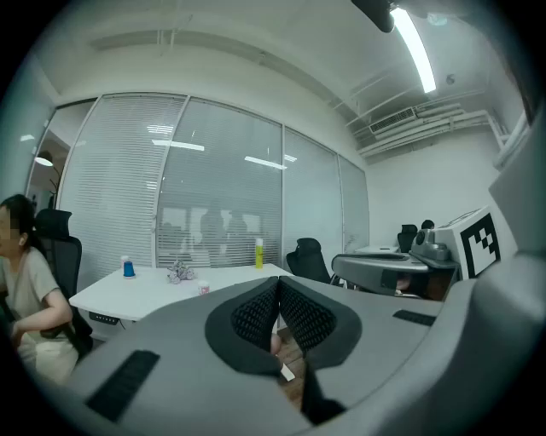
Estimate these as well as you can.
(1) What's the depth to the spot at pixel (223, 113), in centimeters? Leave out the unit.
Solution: 101.7
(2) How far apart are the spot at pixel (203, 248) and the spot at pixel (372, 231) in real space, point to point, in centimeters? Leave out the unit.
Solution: 299.4
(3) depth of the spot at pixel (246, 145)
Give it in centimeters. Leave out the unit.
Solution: 112.3
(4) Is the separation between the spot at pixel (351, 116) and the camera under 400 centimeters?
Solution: yes
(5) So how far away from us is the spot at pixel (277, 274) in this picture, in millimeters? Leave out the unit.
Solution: 838
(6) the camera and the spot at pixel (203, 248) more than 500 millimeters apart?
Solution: yes
